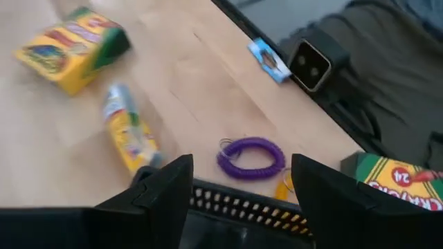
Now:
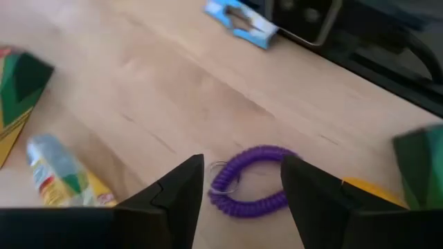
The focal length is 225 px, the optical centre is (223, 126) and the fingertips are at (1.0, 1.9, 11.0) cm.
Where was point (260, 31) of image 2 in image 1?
[280, 72]
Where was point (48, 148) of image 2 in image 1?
[124, 93]
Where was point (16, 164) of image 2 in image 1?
[84, 97]
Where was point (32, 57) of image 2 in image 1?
[125, 35]
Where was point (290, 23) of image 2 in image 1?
[300, 73]
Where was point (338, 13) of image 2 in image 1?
[329, 76]
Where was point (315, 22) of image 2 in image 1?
[315, 77]
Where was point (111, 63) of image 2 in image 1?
[172, 57]
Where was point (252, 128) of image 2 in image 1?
[256, 126]
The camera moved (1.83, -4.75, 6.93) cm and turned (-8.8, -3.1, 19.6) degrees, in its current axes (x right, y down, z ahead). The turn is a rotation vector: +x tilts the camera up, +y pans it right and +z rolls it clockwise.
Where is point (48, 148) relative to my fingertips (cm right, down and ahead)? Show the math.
Same point in image 1: (124, 93)
Lens distortion: small
Corrected for the turn = (124, 93) rotated by (8.8, 3.1, -19.6) degrees = (125, 92)
Disparity in x = 125 - 48 = 77 px
Pixels from centre = 125 - 223 = -98 px
Depth = (focal length * move right - pixels from centre * move ahead) / disparity = (225 * 1.83 - (-98) * 6.93) / 77 = (411.75 - (-679.14)) / 77 = 1090.89 / 77 = 14.2 cm
Right of the camera ≈ -11.2 cm
Down from the camera ≈ 1.4 cm
From the fingertips = (right, down, depth) - fingertips = (-11.2, 1.4, 14.2) - (1.0, 1.9, 11.0) = (-12.2, -0.5, 3.2) cm
If I closed now, would that point be between the fingertips? no
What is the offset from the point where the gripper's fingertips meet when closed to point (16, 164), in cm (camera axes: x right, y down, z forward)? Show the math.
Same point in image 1: (84, 97)
Lens distortion: small
Corrected for the turn = (84, 97) rotated by (8.8, 3.1, -19.6) degrees = (91, 109)
Disparity in x = 91 - 16 = 75 px
Pixels from centre = 91 - 223 = -132 px
Depth = (focal length * move right - pixels from centre * move ahead) / disparity = (225 * 1.83 - (-132) * 6.93) / 75 = (411.75 - (-914.76)) / 75 = 1326.51 / 75 = 17.7 cm
Right of the camera ≈ -16.5 cm
Down from the camera ≈ 3.1 cm
From the fingertips = (right, down, depth) - fingertips = (-16.5, 3.1, 17.7) - (1.0, 1.9, 11.0) = (-17.5, 1.2, 6.7) cm
If I closed now, would that point be between the fingertips? no
